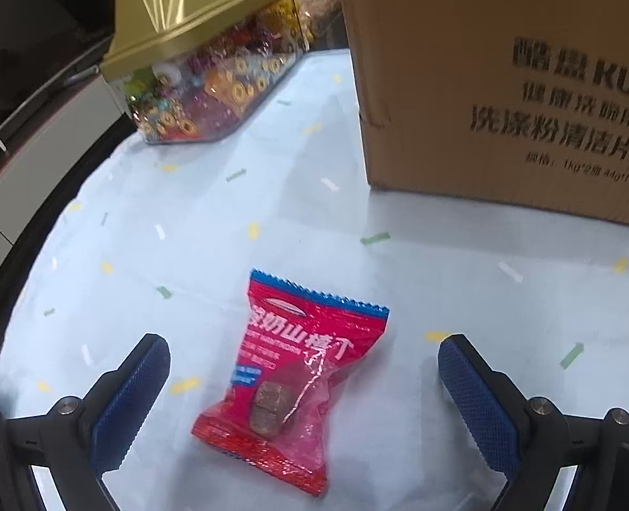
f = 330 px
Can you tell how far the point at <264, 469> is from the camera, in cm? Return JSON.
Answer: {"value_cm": 10}
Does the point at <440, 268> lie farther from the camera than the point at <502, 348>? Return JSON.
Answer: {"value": true}
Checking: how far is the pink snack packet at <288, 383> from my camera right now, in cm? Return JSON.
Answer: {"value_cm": 10}
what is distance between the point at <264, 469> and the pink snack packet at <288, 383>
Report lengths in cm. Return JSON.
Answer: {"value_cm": 4}
